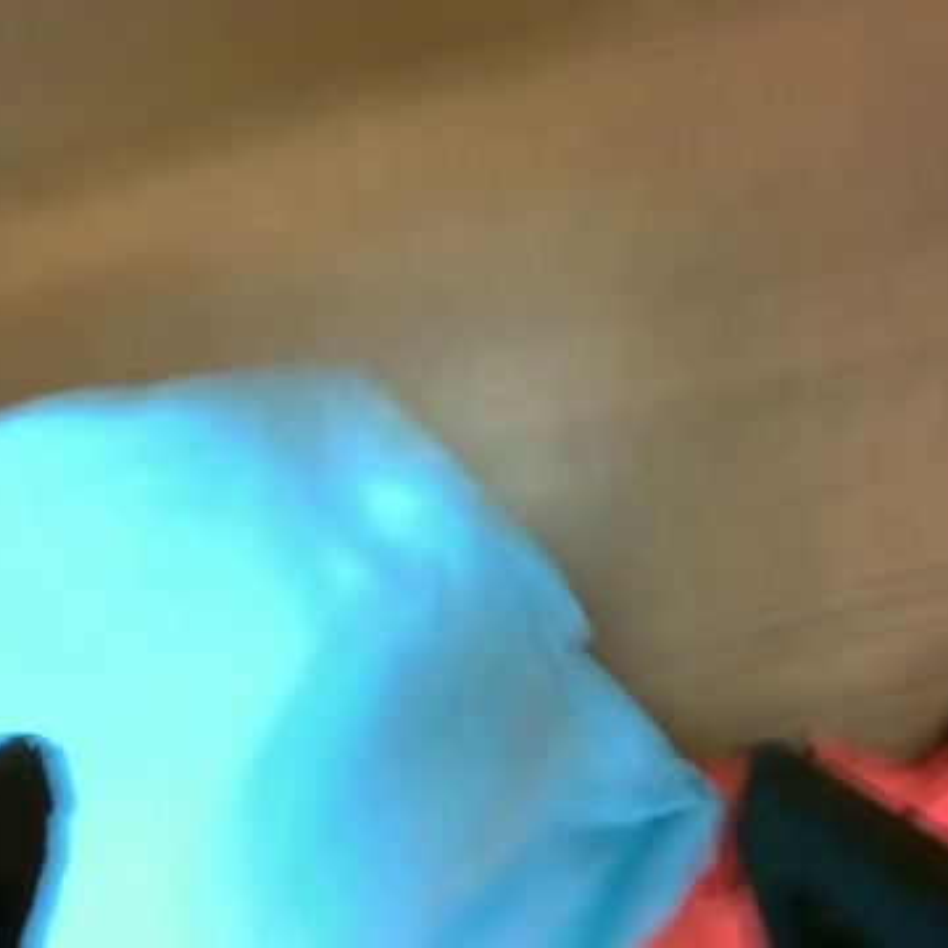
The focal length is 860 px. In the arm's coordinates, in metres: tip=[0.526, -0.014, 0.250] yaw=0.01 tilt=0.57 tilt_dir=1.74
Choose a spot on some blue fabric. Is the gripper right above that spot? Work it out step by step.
Blue fabric: pixel (198, 562)
Where the gripper would land: (455, 648)
Error right in the picture ≈ -0.098 m
Error up in the picture ≈ 0.031 m
Picture right, in the arm's axes = (cos(yaw), sin(yaw)) = (cos(0.01), sin(0.01)) = (1.000, 0.010)
Picture up, in the arm's axes = (-sin(yaw), cos(yaw)) = (-0.010, 1.000)
Move = error right × picture right + error up × picture up = -0.098 × (1.000, 0.010) + 0.031 × (-0.010, 1.000) = (-0.098, 0.030) m
New position = tip + move = (0.526, -0.014) + (-0.098, 0.030) = (0.428, 0.016) m
Distance to move = √((-0.098)² + 0.030²) = 0.102 m
Lined up (within 0.02 m)? 0.102 ≥ 0.02, so no
